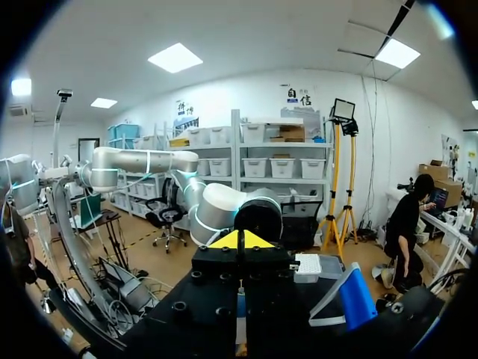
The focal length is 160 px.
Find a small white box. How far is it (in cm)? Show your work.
Position in the image: (255, 166)
Edges: (244, 168), (265, 168)
Apparent span = 265 - 244 = 21 px
Real span ≈ 24.8 cm
Distance = focal length · real span / apparent span = 160 · 24.8 / 21 = 189.0 cm
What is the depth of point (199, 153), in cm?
251.7
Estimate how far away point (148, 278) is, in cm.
120.6
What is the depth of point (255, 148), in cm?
226.8
